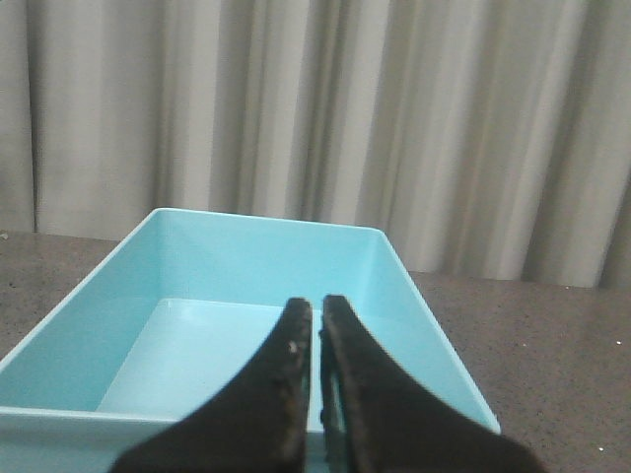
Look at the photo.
[request] How far do the fingertips need to slide left or right to match up with the blue box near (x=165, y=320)?
[reply] Roughly 143mm to the left for the blue box.
[request] How far must you still advance to be level with the blue box?
[reply] Roughly 316mm ahead of the tips.
